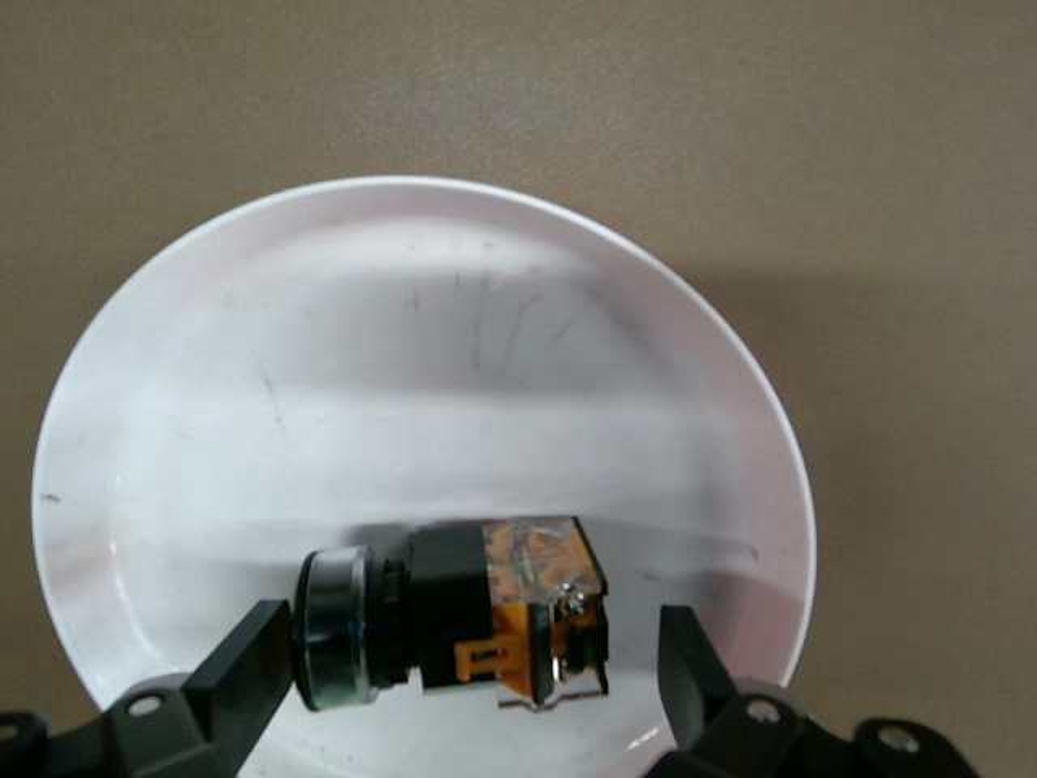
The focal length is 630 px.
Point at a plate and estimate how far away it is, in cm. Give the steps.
Location: (358, 360)
Edge pixels: (34, 477), (804, 477)
Span in the image = 804 - 34 = 770 px
True span ≈ 17.5 cm
Distance from the camera = focal length * true span / span in the image = 630 * 17.5 / 770 = 14.3 cm
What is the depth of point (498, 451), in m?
0.157
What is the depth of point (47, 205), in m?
0.149
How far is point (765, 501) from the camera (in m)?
0.148
